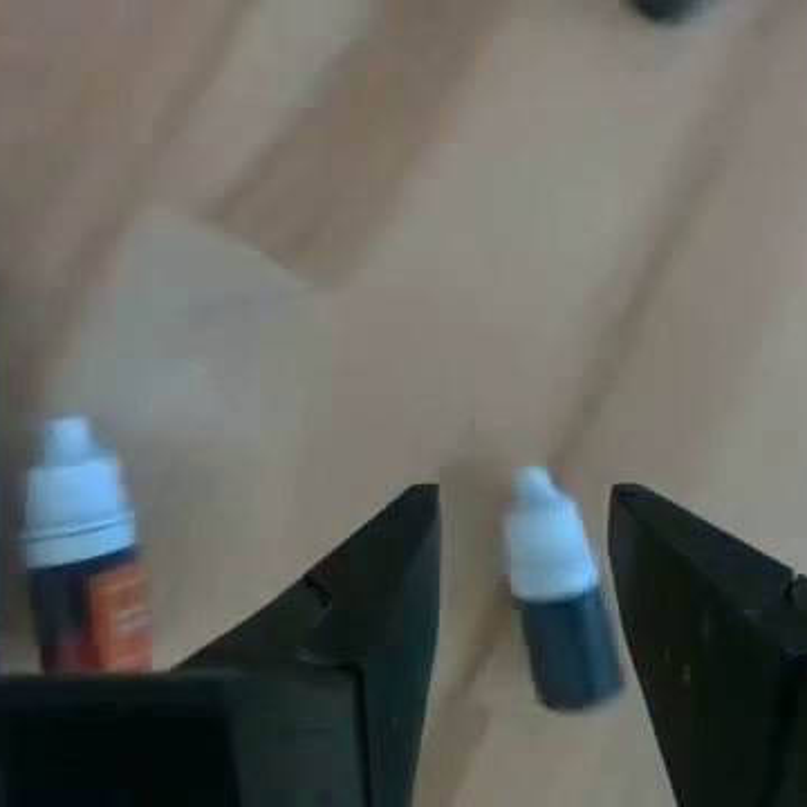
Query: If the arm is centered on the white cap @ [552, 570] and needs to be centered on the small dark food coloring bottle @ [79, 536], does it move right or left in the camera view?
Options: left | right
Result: left
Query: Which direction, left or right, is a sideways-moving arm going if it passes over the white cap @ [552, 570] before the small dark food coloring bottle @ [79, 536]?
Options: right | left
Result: left
